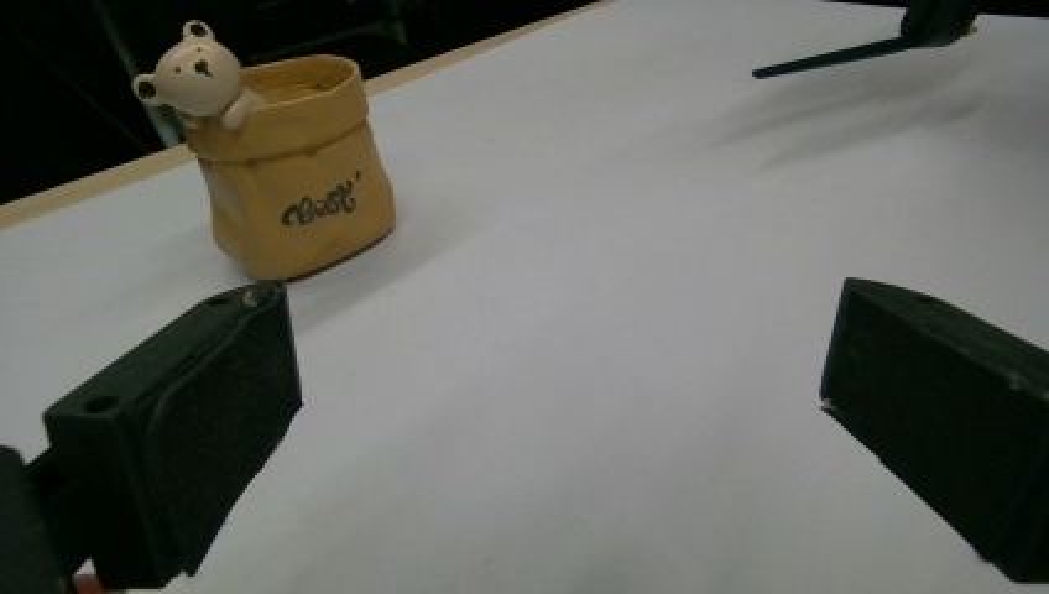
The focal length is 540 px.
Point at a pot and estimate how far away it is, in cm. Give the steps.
Location: (290, 186)
Endpoints: (231, 52), (343, 259)
Size in the image = sqrt((343 - 231)**2 + (259 - 52)**2) = 235 px
True size ~ 9.3 cm
Depth = focal length * true size / size in the image = 540 * 9.3 / 235 = 21.4 cm
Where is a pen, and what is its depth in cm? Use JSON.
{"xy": [842, 55], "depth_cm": 29.9}
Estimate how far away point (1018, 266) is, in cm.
21.6
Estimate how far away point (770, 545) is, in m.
0.141
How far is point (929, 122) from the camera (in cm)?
31.7
